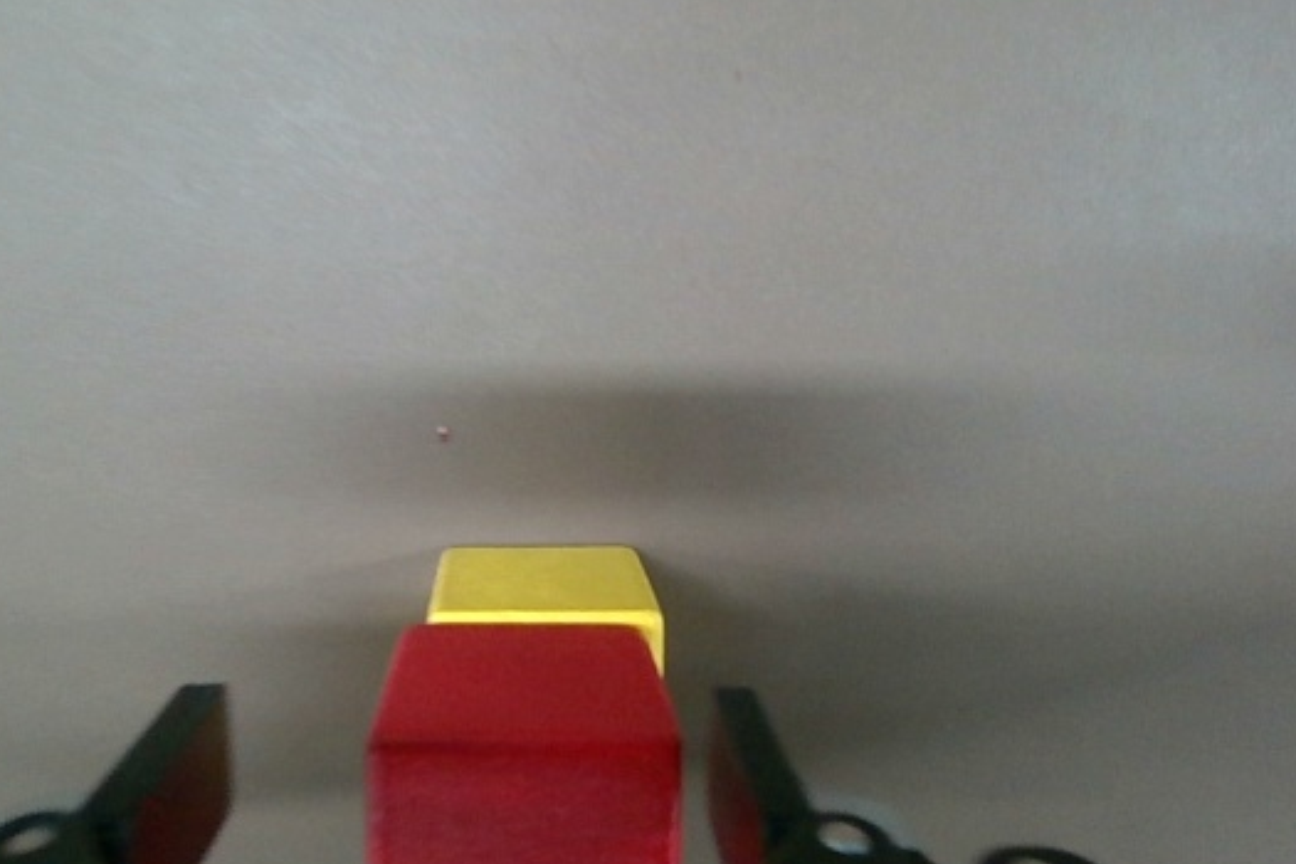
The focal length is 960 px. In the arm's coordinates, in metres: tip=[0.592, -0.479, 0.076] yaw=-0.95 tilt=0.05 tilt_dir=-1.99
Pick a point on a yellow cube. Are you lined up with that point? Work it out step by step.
Yellow cube: at (490, 583)
Going straight down, the gripper lands at: (468, 720)
Offset right in the image ~ 0.003 m
Offset up in the image ~ 0.008 m
Image right, in the arm's axes = (cos(yaw), sin(yaw)) = (cos(-0.95), sin(-0.95)) = (0.582, -0.813)
Image up, in the arm's axes = (-sin(yaw), cos(yaw)) = (0.813, 0.582)
Move = offset right * image right + offset up * image up = 0.003 * (0.582, -0.813) + 0.008 * (0.813, 0.582) = (0.008, 0.002) m
Target = tip + move = (0.592, -0.479) + (0.008, 0.002) = (0.600, -0.477) m
Distance to move = sqrt(0.008**2 + 0.002**2) = 0.008 m
Lined up (within 0.02 m)? 0.008 < 0.02, so yes
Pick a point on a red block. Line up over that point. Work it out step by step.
Red block: at (524, 756)
Going straight down, the gripper lands at: (468, 720)
Offset right in the image ~ 0.009 m
Offset up in the image ~ 0.006 m (as if seen from straight overhead; perspective puts the point's pixel below the landing spot)
Image right, in the arm's axes = (cos(yaw), sin(yaw)) = (cos(-0.95), sin(-0.95)) = (0.582, -0.813)
Image up, in the arm's axes = (-sin(yaw), cos(yaw)) = (0.813, 0.582)
Move = offset right * image right + offset up * image up = 0.009 * (0.582, -0.813) + 0.006 * (0.813, 0.582) = (0.010, -0.004) m
Target = tip + move = (0.592, -0.479) + (0.010, -0.004) = (0.602, -0.483) m
Distance to move = sqrt(0.010**2 + (-0.004)**2) = 0.011 m
Lined up already (within 0.02 m)? 0.011 < 0.02, so yes
